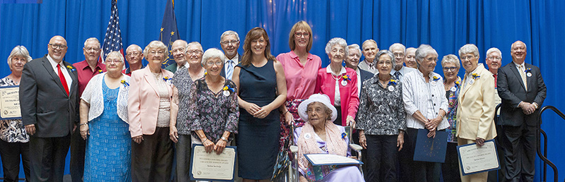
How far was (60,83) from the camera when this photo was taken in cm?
368

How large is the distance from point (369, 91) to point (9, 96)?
3.72 m

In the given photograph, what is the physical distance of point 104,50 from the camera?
521 cm

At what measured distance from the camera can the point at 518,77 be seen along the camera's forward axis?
14.4 ft

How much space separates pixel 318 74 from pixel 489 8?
3449 mm

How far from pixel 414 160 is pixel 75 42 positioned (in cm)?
512

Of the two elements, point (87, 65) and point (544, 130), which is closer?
point (87, 65)

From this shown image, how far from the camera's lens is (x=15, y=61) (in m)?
4.23

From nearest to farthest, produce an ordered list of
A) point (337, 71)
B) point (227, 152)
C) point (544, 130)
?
point (227, 152)
point (337, 71)
point (544, 130)

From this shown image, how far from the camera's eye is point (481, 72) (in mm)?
3750

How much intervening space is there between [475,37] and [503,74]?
132cm

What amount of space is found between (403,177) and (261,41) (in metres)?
2.02

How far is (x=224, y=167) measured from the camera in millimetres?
3156

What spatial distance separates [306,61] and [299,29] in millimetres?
332

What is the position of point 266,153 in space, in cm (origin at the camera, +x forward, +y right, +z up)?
(332, -14, -56)

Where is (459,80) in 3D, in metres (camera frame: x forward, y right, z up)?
(4.18, 1.99, 0.12)

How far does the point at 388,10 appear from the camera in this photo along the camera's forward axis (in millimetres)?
5547

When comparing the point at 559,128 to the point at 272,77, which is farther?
the point at 559,128

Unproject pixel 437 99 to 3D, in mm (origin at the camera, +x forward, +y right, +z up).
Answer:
(3586, 1495, -85)

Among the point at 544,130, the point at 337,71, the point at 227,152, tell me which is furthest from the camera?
the point at 544,130

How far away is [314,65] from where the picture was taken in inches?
147

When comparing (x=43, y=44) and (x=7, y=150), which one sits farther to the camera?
(x=43, y=44)

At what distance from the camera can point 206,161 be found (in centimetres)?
316
